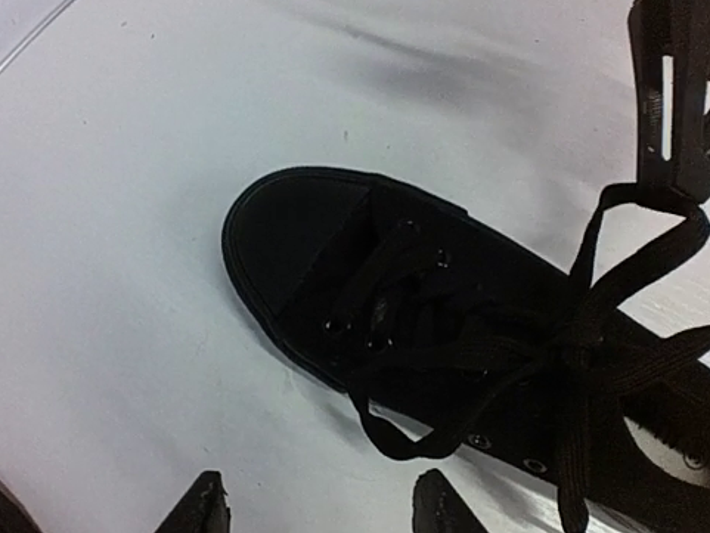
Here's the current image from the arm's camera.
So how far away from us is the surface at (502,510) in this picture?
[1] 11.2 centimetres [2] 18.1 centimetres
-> [2]
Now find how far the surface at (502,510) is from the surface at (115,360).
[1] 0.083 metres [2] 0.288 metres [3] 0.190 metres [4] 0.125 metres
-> [3]
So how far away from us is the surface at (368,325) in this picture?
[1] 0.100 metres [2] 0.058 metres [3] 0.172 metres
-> [3]
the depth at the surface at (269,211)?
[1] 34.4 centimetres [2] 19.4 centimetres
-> [2]
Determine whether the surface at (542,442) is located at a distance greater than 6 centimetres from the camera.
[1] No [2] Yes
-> [2]
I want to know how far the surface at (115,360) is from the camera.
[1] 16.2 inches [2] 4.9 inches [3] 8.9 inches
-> [3]
